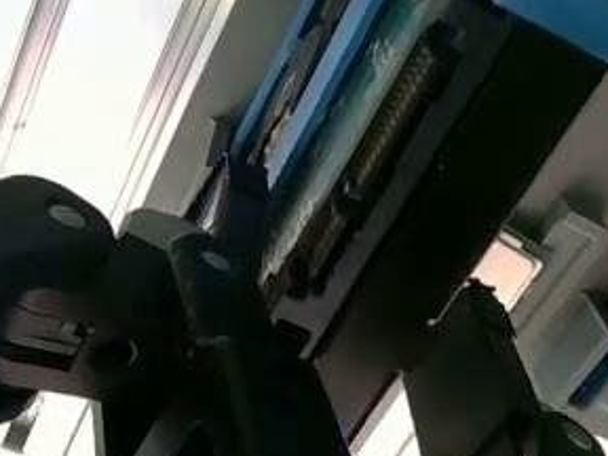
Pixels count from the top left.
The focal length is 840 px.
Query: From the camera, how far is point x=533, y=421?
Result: 12 cm
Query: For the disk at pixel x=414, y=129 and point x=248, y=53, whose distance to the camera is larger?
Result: point x=248, y=53
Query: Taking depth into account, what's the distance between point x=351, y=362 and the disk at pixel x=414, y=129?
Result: 4 cm
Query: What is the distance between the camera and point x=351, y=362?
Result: 12 cm
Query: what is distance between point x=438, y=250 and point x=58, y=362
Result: 5 cm
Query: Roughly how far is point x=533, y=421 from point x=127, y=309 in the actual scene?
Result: 6 cm
